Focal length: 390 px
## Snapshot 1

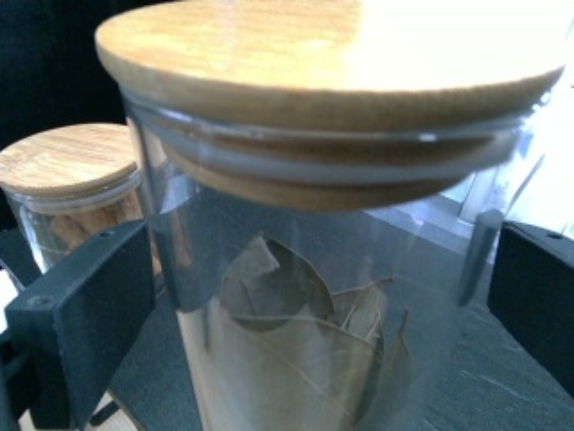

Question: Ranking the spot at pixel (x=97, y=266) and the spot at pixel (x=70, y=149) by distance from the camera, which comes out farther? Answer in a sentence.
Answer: Checking the spot at pixel (x=97, y=266) against the spot at pixel (x=70, y=149), the farther from the camera turns out to be the spot at pixel (x=70, y=149).

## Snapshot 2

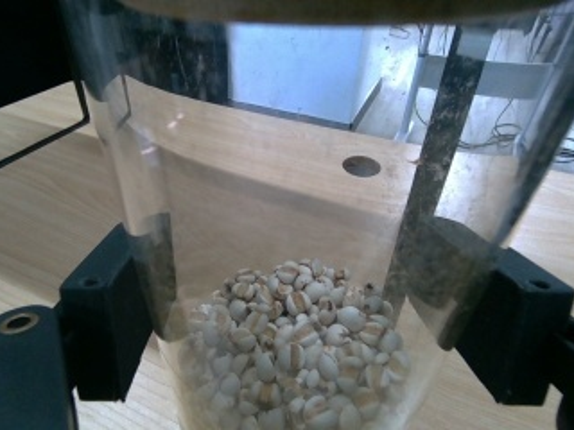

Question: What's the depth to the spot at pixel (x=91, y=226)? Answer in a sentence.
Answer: The camera sees the spot at pixel (x=91, y=226) at a depth of 351 mm.

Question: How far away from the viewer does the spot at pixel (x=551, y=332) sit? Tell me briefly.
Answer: The depth of the spot at pixel (x=551, y=332) is 73 mm.

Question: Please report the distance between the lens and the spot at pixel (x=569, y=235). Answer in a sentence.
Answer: The picture puts the spot at pixel (x=569, y=235) at a depth of 376 mm.

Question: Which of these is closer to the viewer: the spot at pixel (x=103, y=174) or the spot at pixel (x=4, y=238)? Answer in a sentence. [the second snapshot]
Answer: Of the spot at pixel (x=103, y=174) and the spot at pixel (x=4, y=238), nearest the camera position is the spot at pixel (x=4, y=238).

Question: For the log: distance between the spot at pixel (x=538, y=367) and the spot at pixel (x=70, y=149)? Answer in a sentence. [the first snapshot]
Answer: Between the spot at pixel (x=538, y=367) and the spot at pixel (x=70, y=149), the distance is 243 mm.

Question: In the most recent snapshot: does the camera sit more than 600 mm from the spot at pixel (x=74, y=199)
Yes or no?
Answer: no

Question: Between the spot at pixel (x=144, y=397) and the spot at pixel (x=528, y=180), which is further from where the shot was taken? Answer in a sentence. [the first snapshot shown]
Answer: Comparing the spot at pixel (x=144, y=397) and the spot at pixel (x=528, y=180), the more distant object is the spot at pixel (x=528, y=180).

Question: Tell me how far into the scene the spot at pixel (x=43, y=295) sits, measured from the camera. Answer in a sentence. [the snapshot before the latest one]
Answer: The spot at pixel (x=43, y=295) has a depth from the camera of 63 mm.

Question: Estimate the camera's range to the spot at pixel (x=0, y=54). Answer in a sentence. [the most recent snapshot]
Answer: The range from the camera to the spot at pixel (x=0, y=54) is 1177 mm.

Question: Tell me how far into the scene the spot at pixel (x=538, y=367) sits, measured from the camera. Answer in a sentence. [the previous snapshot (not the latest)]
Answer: From where the picture was taken, the spot at pixel (x=538, y=367) is about 182 mm away.

